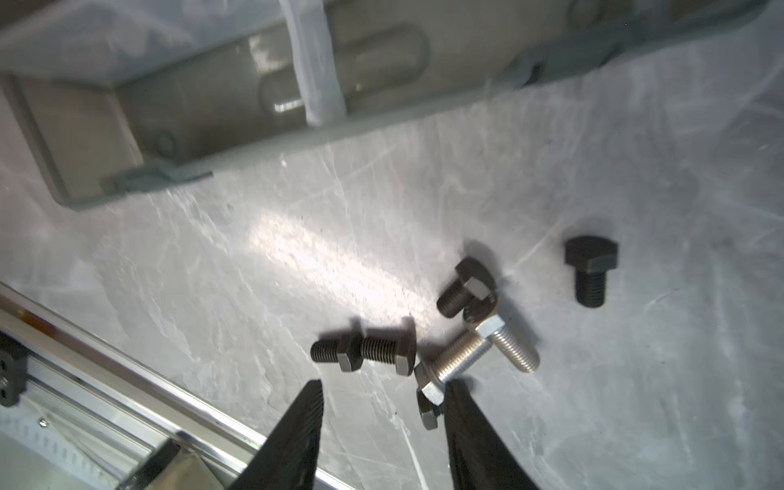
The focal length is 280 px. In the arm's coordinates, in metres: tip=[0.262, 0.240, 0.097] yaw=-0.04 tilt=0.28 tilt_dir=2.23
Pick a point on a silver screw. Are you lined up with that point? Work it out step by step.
Silver screw: pixel (483, 320)
Spot straight below the gripper: (404, 286)
Error right in the image ≈ 0.044 m
Error up in the image ≈ -0.005 m
Image right, in the arm's axes = (cos(yaw), sin(yaw)) = (cos(-0.04), sin(-0.04)) = (0.999, -0.040)
Image up, in the arm's axes = (-sin(yaw), cos(yaw)) = (0.040, 0.999)
Move = error right × image right + error up × image up = 0.044 × (0.999, -0.040) + (-0.005) × (0.040, 0.999) = (0.044, -0.007) m
Target = tip + move = (0.262, 0.240) + (0.044, -0.007) = (0.306, 0.233) m
Length of the move = √(0.044² + (-0.007)²) = 0.045 m
Lined up (within 0.02 m)? 0.045 ≥ 0.02, so no
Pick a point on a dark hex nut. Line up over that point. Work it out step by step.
Dark hex nut: pixel (349, 356)
Spot straight below the gripper: (404, 286)
Error right in the image ≈ -0.032 m
Error up in the image ≈ -0.037 m
Image right, in the arm's axes = (cos(yaw), sin(yaw)) = (cos(-0.04), sin(-0.04)) = (0.999, -0.040)
Image up, in the arm's axes = (-sin(yaw), cos(yaw)) = (0.040, 0.999)
Move = error right × image right + error up × image up = -0.032 × (0.999, -0.040) + (-0.037) × (0.040, 0.999) = (-0.033, -0.036) m
Target = tip + move = (0.262, 0.240) + (-0.033, -0.036) = (0.229, 0.204) m
Length of the move = √((-0.033)² + (-0.036)²) = 0.049 m
Lined up before the move (within 0.02 m)? 0.049 ≥ 0.02, so no
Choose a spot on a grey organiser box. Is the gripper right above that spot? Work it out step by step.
Grey organiser box: pixel (153, 92)
Spot straight below the gripper: (404, 286)
Error right in the image ≈ -0.156 m
Error up in the image ≈ 0.110 m
Image right, in the arm's axes = (cos(yaw), sin(yaw)) = (cos(-0.04), sin(-0.04)) = (0.999, -0.040)
Image up, in the arm's axes = (-sin(yaw), cos(yaw)) = (0.040, 0.999)
Move = error right × image right + error up × image up = -0.156 × (0.999, -0.040) + 0.110 × (0.040, 0.999) = (-0.151, 0.116) m
Target = tip + move = (0.262, 0.240) + (-0.151, 0.116) = (0.111, 0.356) m
Length of the move = √((-0.151)² + 0.116²) = 0.190 m
Lined up (within 0.02 m)? 0.190 ≥ 0.02, so no
